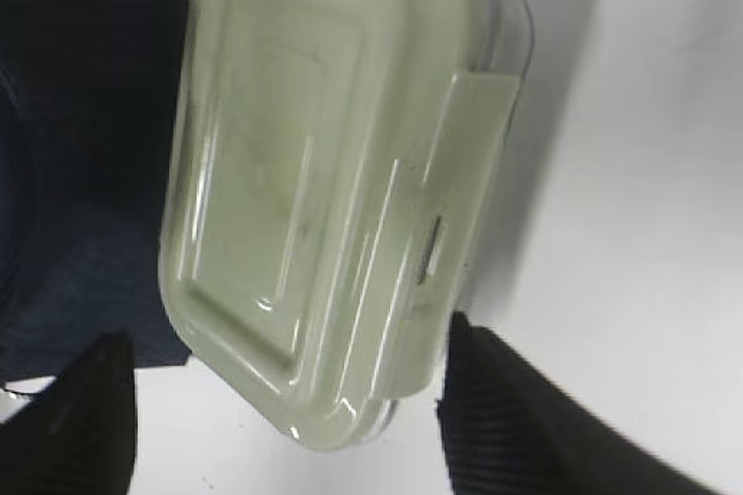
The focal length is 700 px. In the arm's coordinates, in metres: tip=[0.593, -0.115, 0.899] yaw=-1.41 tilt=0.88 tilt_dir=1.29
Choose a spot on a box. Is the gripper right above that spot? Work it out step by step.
Box: at (310, 152)
Spot straight below the gripper: (579, 288)
Offset right in the picture: about -0.044 m
Offset up in the picture: about 0.037 m
Picture right, in the arm's axes = (cos(yaw), sin(yaw)) = (cos(-1.41), sin(-1.41)) = (0.160, -0.987)
Picture up, in the arm's axes = (-sin(yaw), cos(yaw)) = (0.987, 0.160)
Move = offset right * picture right + offset up * picture up = -0.044 * (0.160, -0.987) + 0.037 * (0.987, 0.160) = (0.029, 0.049) m
New position = tip + move = (0.593, -0.115) + (0.029, 0.049) = (0.622, -0.066) m
Length of the move = sqrt(0.029^2 + 0.049^2) = 0.057 m
Lined up (within 0.02 m)? 0.057 >= 0.02, so no
